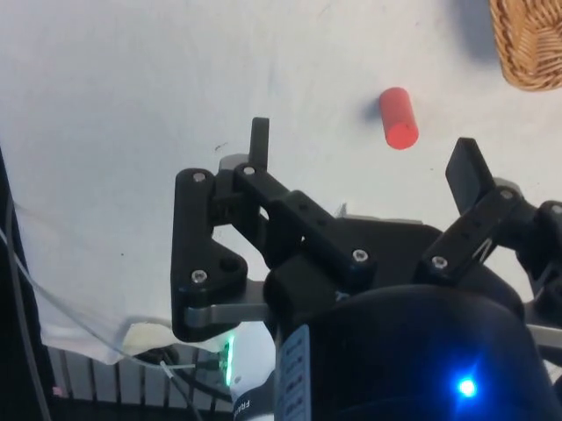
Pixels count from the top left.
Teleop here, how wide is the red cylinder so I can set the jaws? I'd estimate 2.6 cm.
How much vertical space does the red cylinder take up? I'd say 6.4 cm.
